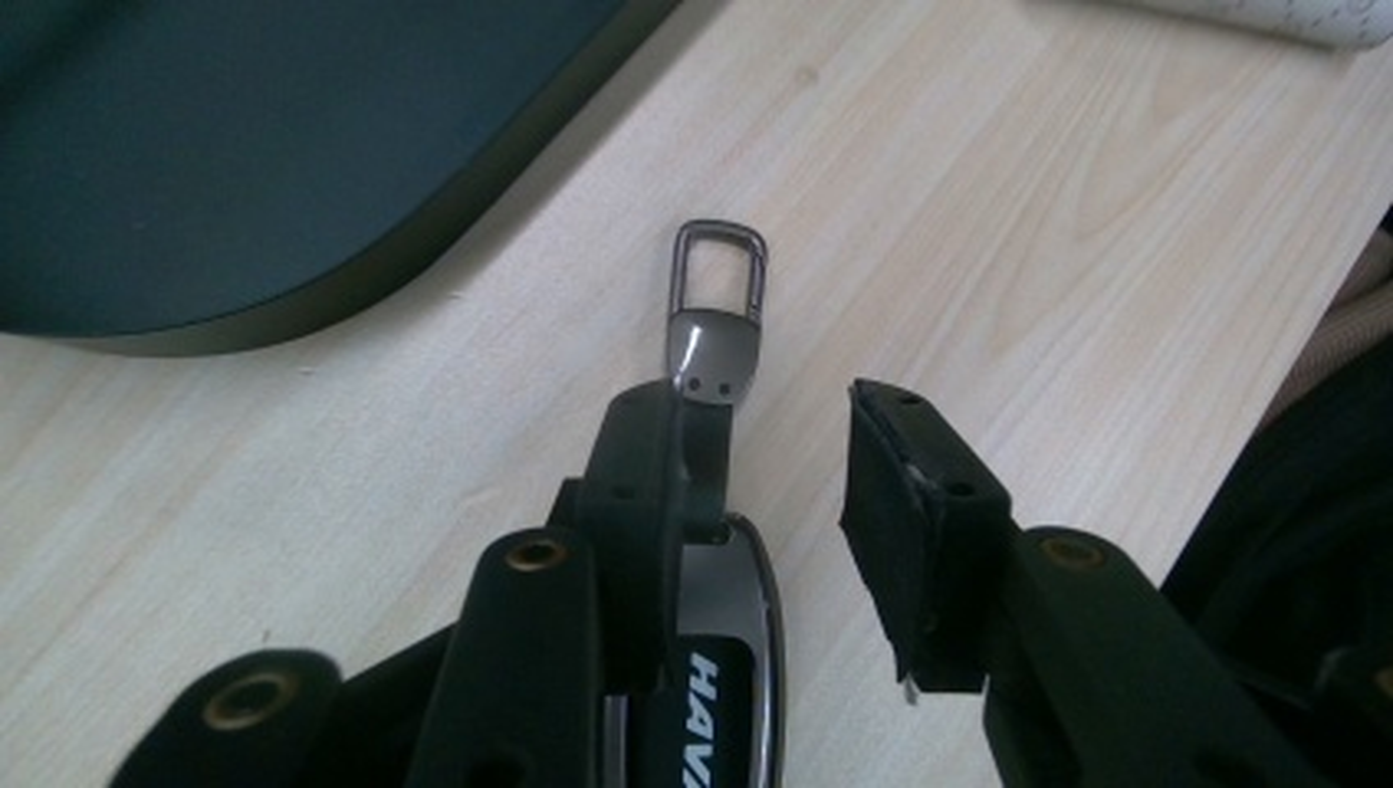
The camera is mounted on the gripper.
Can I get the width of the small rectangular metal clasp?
2.0 centimetres
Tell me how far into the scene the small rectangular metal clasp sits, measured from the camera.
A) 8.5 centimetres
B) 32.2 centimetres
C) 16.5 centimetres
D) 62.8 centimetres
C
